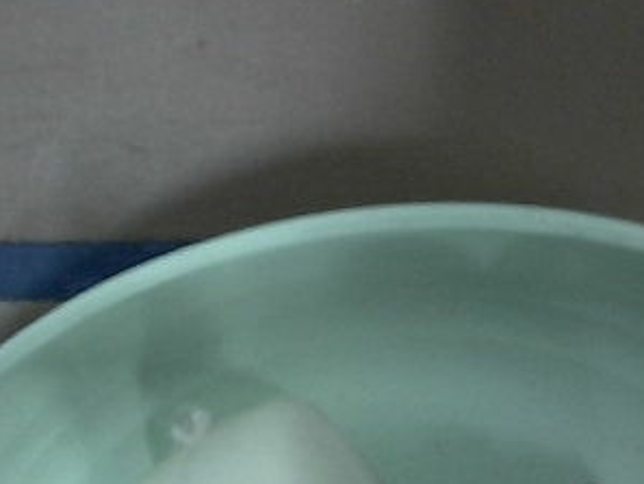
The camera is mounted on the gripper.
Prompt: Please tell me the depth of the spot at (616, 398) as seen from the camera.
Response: roughly 15.9 centimeters

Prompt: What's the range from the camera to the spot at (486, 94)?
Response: roughly 15.3 centimeters

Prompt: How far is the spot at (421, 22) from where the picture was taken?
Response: roughly 15.0 centimeters

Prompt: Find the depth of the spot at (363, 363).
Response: roughly 15.7 centimeters

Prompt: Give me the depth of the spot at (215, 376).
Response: roughly 15.7 centimeters

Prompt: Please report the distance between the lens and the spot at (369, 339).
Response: roughly 15.5 centimeters

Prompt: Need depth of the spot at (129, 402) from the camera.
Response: roughly 15.5 centimeters

